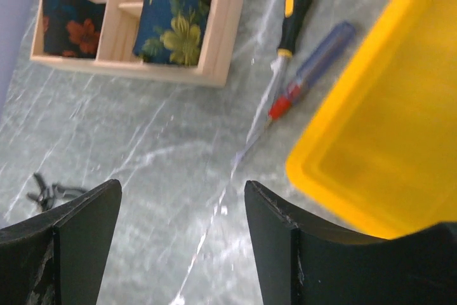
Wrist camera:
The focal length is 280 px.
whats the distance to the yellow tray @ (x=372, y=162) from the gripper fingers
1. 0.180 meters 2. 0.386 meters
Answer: 1
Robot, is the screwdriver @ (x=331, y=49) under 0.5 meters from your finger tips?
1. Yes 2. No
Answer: 1
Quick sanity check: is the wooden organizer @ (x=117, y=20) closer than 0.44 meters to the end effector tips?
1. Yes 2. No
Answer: 1
